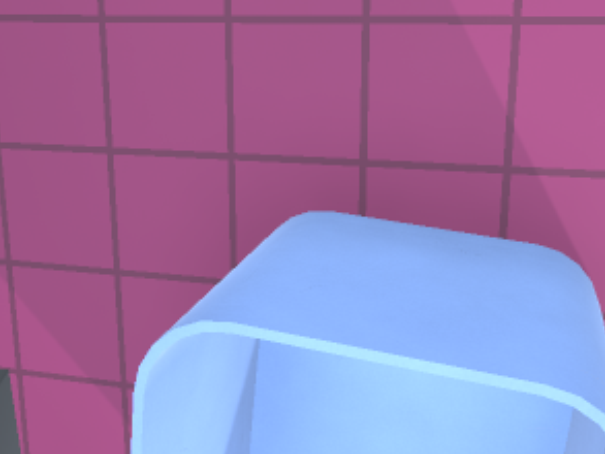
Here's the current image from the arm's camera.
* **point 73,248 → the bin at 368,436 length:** 11.2 centimeters
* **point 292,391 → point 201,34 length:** 11.2 centimeters
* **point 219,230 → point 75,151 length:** 5.3 centimeters
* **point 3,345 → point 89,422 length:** 4.0 centimeters
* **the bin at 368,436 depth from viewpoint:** 25.5 centimeters
